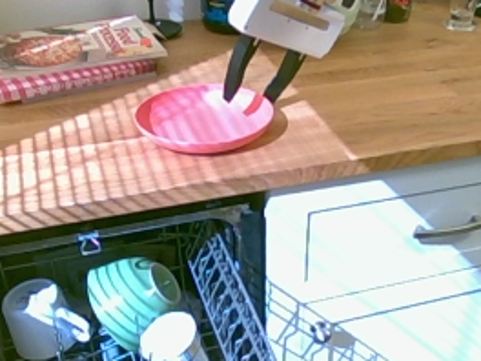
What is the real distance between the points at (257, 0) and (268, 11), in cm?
2.9
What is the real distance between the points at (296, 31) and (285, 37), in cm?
2.0
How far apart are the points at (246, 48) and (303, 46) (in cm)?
9.9
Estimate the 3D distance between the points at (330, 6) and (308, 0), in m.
0.046
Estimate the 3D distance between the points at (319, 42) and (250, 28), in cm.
15.0
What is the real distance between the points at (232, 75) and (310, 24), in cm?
13.1
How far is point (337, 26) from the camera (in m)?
1.030
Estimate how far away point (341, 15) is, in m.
1.010
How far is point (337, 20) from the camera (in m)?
1.023
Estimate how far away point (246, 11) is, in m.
0.903
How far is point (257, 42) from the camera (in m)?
0.957
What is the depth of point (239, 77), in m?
0.978
